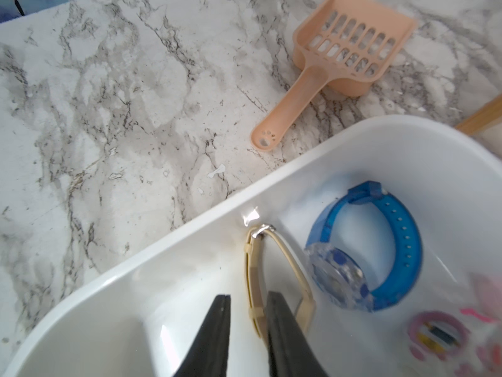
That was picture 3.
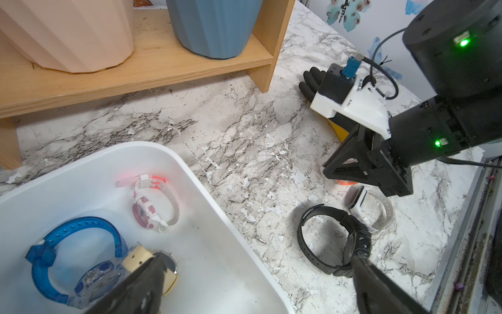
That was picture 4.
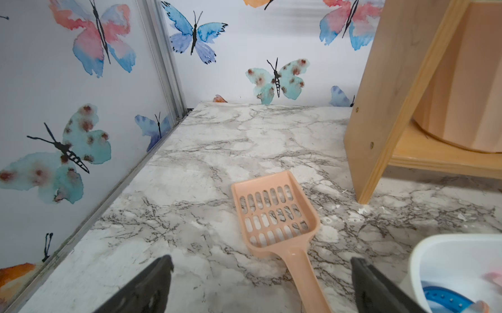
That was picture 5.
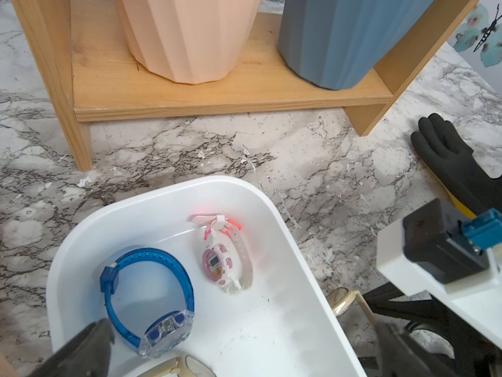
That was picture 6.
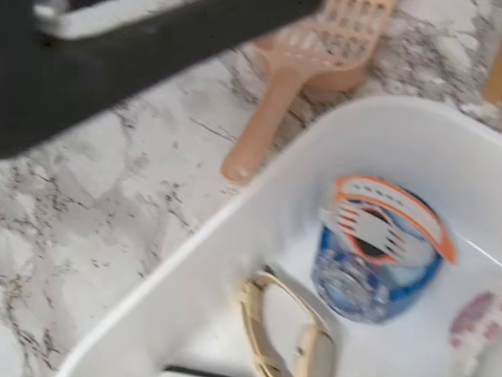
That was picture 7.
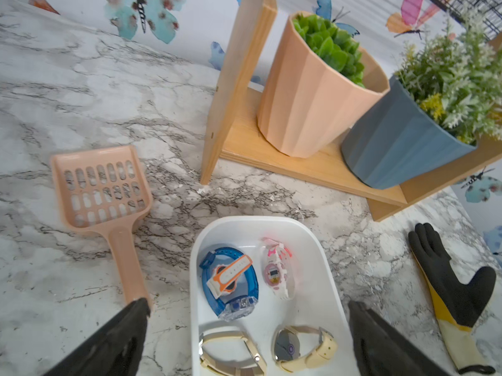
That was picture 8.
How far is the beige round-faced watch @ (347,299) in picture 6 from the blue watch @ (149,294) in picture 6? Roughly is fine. Roughly 168 mm in a straight line.
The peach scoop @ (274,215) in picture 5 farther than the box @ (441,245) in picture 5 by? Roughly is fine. 99 mm, approximately.
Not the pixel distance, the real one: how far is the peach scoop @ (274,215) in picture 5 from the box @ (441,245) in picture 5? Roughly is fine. Around 156 mm.
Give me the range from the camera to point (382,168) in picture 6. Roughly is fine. Roughly 385 mm from the viewpoint.
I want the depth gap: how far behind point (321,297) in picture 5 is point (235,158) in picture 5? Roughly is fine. 177 mm farther.
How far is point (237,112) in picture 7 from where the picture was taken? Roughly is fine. Around 357 mm.
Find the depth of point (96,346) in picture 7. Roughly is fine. Roughly 206 mm from the viewpoint.
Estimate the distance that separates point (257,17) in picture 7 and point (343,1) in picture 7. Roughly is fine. The distance is about 312 mm.
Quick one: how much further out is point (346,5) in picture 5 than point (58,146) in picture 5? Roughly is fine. The gap is 104 mm.
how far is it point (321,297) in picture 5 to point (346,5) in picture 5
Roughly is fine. About 473 mm apart.
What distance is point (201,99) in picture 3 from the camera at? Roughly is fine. Maybe 194 mm.
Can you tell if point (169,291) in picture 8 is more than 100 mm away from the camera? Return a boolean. true
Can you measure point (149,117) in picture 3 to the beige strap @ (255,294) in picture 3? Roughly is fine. Roughly 164 mm in a straight line.
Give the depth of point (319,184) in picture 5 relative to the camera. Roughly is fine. About 278 mm.
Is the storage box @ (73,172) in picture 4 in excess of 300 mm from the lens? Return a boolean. false
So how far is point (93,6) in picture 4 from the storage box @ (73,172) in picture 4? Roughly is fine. 136 mm
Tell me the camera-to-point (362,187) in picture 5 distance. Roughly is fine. Approximately 242 mm.
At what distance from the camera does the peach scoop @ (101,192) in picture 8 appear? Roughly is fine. It's about 254 mm away.
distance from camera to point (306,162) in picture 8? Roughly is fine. Approximately 321 mm.
